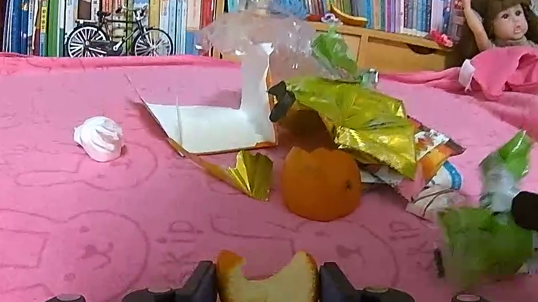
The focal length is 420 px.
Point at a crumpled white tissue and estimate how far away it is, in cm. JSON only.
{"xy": [99, 138], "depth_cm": 28.4}
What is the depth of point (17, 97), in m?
0.408
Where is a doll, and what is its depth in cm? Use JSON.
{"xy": [513, 29], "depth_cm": 57.8}
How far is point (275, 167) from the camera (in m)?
0.317
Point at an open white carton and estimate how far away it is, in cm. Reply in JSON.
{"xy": [213, 123], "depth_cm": 35.1}
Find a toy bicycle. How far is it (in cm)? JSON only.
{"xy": [118, 34], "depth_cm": 61.6}
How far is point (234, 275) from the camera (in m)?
0.140
